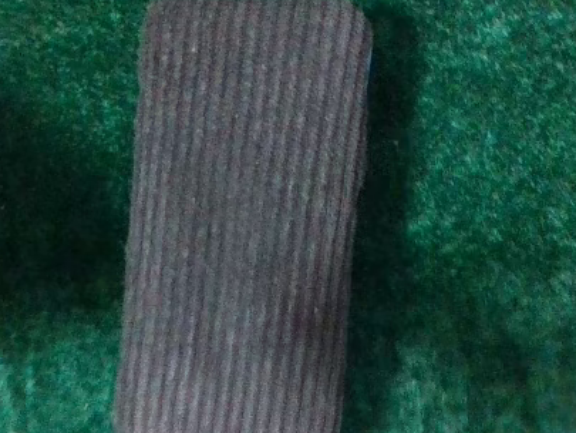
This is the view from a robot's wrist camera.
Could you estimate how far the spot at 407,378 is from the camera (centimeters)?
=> 23.1
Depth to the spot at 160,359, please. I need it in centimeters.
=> 20.4
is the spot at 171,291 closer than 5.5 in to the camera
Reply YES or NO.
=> NO
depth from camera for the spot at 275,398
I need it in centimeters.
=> 20.4
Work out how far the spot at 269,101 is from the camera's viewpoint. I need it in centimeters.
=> 19.3
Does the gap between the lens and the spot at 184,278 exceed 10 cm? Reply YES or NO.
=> YES
